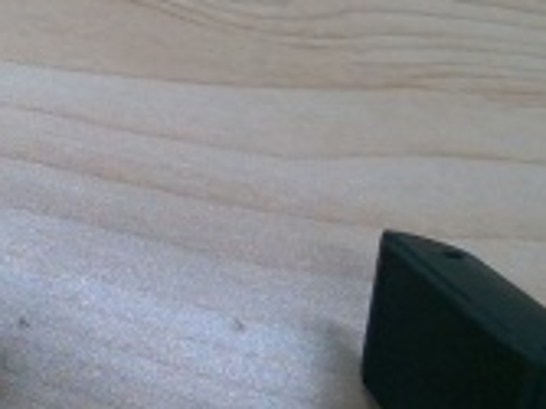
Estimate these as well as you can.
Which has the larger distance to the camera, pixel x=184, y=341 or pixel x=416, y=122?
A) pixel x=184, y=341
B) pixel x=416, y=122
B)
Estimate depth: pixel x=495, y=83.
A) 3.2 in
B) 1.8 in
C) 1.0 in
D) 5.8 in
D)
Of pixel x=371, y=256 and pixel x=528, y=8, which one is farther from the camera?
A) pixel x=528, y=8
B) pixel x=371, y=256
A)
Judging from the image, how far is pixel x=96, y=122 from pixel x=371, y=256?
A) 4.3 in
B) 2.1 in
B)
What's the spatial distance between pixel x=528, y=8 and pixel x=416, y=122?
A) 0.5 in
B) 1.7 in
C) 0.3 in
D) 0.9 in
B)
Need depth of pixel x=96, y=122 from the camera.
A) 3.0 in
B) 4.9 in
B)
